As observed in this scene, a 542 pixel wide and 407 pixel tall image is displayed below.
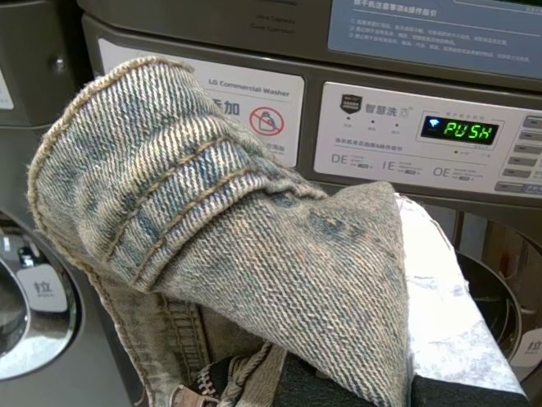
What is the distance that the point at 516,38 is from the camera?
426 mm

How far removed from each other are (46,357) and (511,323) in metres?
0.750

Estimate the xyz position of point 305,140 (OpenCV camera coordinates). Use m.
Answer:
(0.034, -0.061, 0.534)

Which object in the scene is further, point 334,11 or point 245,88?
point 245,88

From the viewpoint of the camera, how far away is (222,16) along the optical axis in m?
0.461

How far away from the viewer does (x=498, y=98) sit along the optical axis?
468 millimetres

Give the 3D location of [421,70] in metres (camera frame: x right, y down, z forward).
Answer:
(0.129, -0.114, 0.460)

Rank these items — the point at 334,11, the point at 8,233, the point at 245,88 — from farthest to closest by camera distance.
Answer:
the point at 8,233 > the point at 245,88 > the point at 334,11

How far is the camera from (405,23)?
0.432 meters

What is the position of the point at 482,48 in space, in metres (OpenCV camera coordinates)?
(0.174, -0.128, 0.436)

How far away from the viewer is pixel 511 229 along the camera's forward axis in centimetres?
58.6

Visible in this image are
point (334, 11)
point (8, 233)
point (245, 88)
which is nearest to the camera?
point (334, 11)

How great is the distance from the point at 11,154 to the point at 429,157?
18.06 inches

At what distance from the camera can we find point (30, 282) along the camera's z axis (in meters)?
0.801

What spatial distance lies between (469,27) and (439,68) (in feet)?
0.139

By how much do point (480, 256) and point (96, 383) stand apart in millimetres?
738

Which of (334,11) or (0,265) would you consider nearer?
(334,11)

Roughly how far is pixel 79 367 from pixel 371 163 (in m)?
0.692

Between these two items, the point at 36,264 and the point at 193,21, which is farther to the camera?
the point at 36,264

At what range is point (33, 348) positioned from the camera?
3.015 feet

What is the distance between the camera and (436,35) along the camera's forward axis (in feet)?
1.428

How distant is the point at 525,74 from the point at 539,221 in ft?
0.649

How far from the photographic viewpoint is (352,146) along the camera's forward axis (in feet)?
1.734
